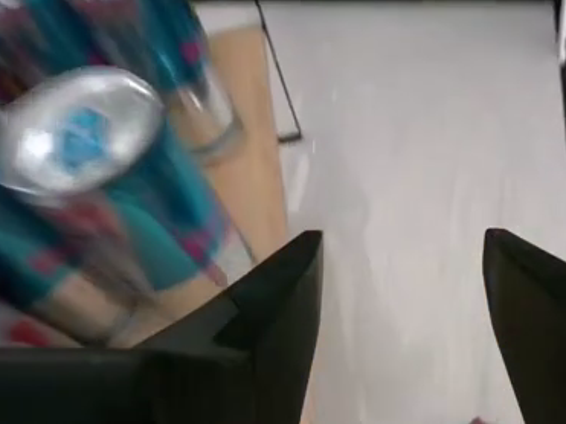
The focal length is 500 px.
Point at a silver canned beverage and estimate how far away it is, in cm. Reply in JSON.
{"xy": [96, 165], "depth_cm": 14.9}
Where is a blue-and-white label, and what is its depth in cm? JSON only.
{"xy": [83, 136], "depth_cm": 15.6}
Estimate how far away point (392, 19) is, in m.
0.629
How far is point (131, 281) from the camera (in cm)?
19.7
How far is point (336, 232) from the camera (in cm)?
44.9
